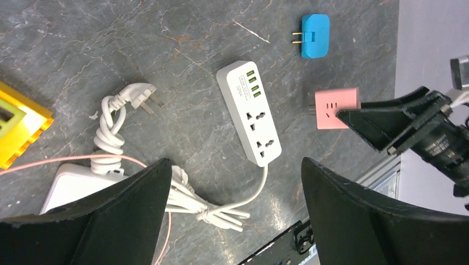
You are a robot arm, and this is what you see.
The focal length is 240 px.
1. If the goal is to get the blue plug at (315, 36) farther from the photo's vertical midline, should I tap its left or right side?
left
2. Which answer, left or right, is the mistaken side of the gripper where the blue plug at (315, 36) sits in the camera view?
left
